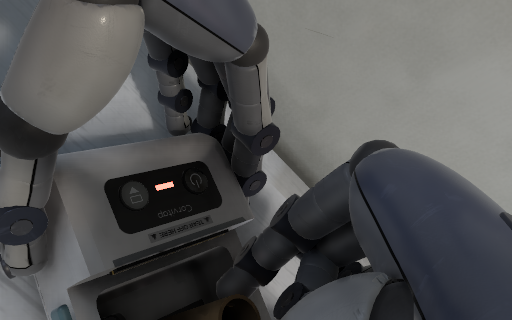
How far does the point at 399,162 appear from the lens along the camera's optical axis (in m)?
0.124

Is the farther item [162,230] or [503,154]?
[503,154]

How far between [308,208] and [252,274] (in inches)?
1.68

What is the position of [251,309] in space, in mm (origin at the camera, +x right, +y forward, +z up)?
(-2, 189, -58)

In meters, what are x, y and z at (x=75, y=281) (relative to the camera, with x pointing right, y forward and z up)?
(-0.061, 0.165, -0.041)

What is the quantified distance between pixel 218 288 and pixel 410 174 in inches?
4.08

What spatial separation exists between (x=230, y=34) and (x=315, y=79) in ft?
0.434

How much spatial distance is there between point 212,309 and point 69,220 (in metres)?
0.061

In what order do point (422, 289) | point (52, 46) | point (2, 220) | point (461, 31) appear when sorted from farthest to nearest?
point (461, 31) → point (2, 220) → point (52, 46) → point (422, 289)

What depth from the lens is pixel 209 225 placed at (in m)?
0.197

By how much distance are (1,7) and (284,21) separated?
14.2 centimetres

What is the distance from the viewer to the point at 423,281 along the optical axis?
91 millimetres

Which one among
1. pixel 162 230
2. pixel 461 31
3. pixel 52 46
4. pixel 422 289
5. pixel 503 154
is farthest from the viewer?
pixel 503 154

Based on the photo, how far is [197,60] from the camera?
21.5 centimetres

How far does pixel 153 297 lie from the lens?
8.73 inches

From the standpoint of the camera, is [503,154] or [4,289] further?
[503,154]

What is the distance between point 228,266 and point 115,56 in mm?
123

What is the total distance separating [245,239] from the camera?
276mm

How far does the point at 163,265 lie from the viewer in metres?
0.199

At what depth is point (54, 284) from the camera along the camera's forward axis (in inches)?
7.04

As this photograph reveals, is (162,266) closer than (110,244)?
No

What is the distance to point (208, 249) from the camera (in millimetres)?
216

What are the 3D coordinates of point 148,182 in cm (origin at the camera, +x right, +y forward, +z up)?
(-4.1, 18.8, -0.9)
